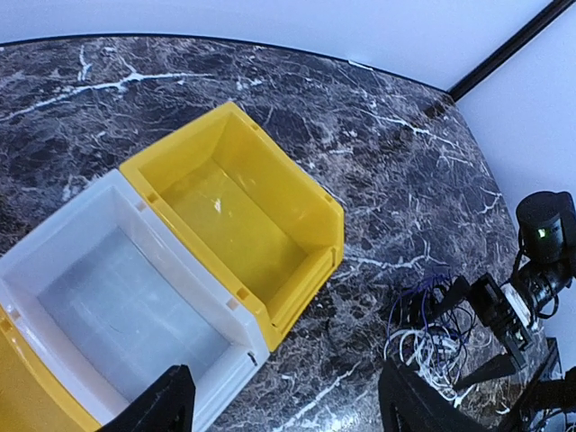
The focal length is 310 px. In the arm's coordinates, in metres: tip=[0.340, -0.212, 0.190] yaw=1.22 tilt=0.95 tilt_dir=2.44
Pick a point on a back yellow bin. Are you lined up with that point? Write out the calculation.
Back yellow bin: pixel (37, 389)
Where the gripper would land if lowered straight down: (196, 364)
Error right in the picture ≈ -0.134 m
Error up in the picture ≈ -0.039 m
Picture right, in the arm's axes = (cos(yaw), sin(yaw)) = (cos(1.22), sin(1.22)) = (0.344, 0.939)
Picture up, in the arm's axes = (-sin(yaw), cos(yaw)) = (-0.939, 0.344)
Move = error right · picture right + error up · picture up = -0.134 · (0.344, 0.939) + (-0.039) · (-0.939, 0.344) = (-0.009, -0.139) m
Target = tip + move = (0.340, -0.212) + (-0.009, -0.139) = (0.331, -0.351) m
Distance to move = √((-0.009)² + (-0.139)²) = 0.139 m
Lined up (within 0.02 m)? 0.139 ≥ 0.02, so no
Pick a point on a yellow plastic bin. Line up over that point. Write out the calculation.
Yellow plastic bin: pixel (255, 220)
Where the gripper would land if lowered straight down: (196, 364)
Error right in the picture ≈ 0.048 m
Error up in the picture ≈ 0.143 m
Picture right, in the arm's axes = (cos(yaw), sin(yaw)) = (cos(1.22), sin(1.22)) = (0.344, 0.939)
Picture up, in the arm's axes = (-sin(yaw), cos(yaw)) = (-0.939, 0.344)
Move = error right · picture right + error up · picture up = 0.048 · (0.344, 0.939) + 0.143 · (-0.939, 0.344) = (-0.118, 0.094) m
Target = tip + move = (0.340, -0.212) + (-0.118, 0.094) = (0.222, -0.118) m
Distance to move = √((-0.118)² + 0.094²) = 0.151 m
Lined up already (within 0.02 m)? 0.151 ≥ 0.02, so no
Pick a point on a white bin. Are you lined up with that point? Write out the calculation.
White bin: pixel (111, 301)
Where the gripper would land if lowered straight down: (196, 364)
Error right in the picture ≈ -0.078 m
Error up in the picture ≈ 0.046 m
Picture right, in the arm's axes = (cos(yaw), sin(yaw)) = (cos(1.22), sin(1.22)) = (0.344, 0.939)
Picture up, in the arm's axes = (-sin(yaw), cos(yaw)) = (-0.939, 0.344)
Move = error right · picture right + error up · picture up = -0.078 · (0.344, 0.939) + 0.046 · (-0.939, 0.344) = (-0.070, -0.057) m
Target = tip + move = (0.340, -0.212) + (-0.070, -0.057) = (0.270, -0.269) m
Distance to move = √((-0.070)² + (-0.057)²) = 0.090 m
Lined up (within 0.02 m)? 0.090 ≥ 0.02, so no
